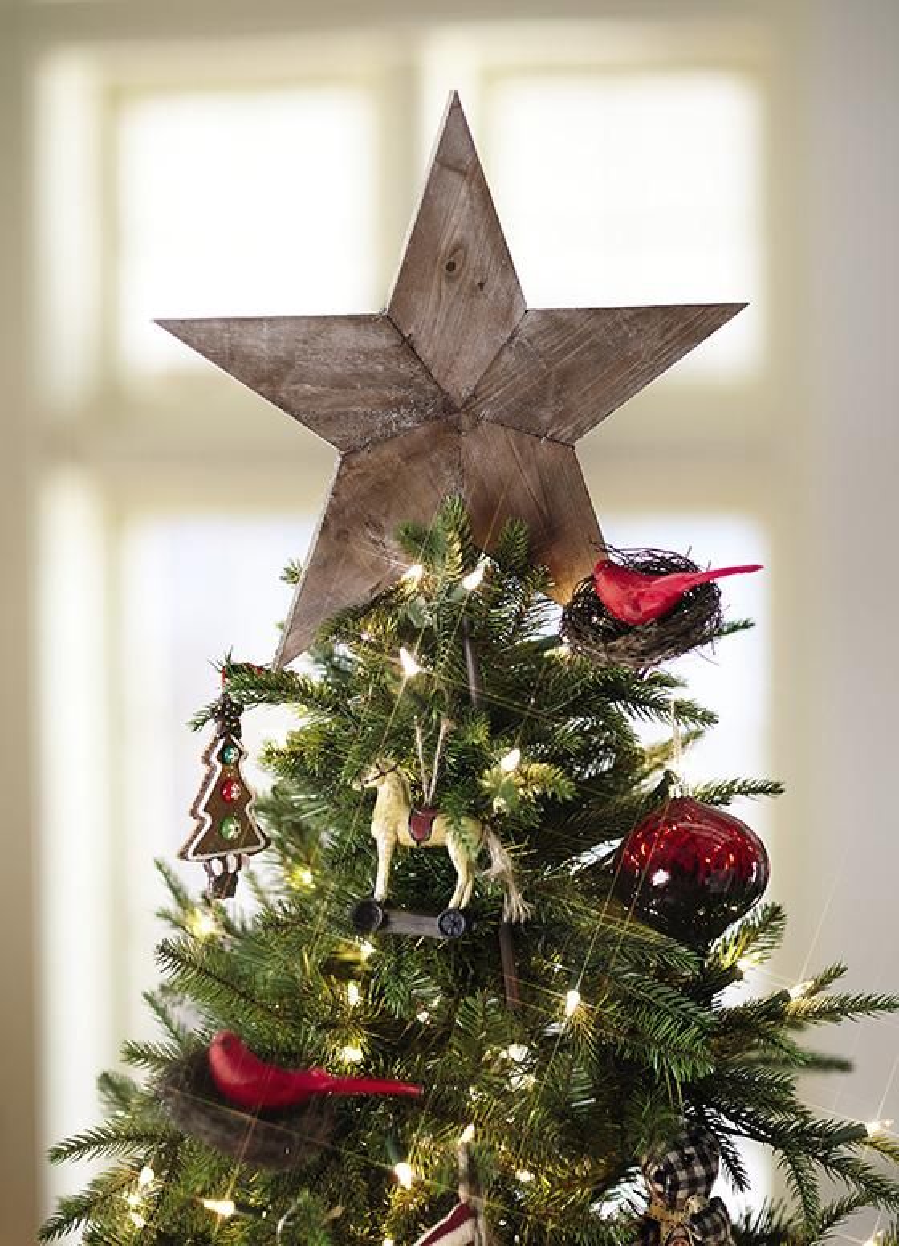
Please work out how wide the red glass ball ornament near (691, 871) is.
9.8 centimetres.
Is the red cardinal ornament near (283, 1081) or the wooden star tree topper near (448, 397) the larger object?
The wooden star tree topper.
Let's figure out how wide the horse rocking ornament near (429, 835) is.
9.8 centimetres.
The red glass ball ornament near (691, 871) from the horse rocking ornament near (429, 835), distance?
16.9 centimetres.
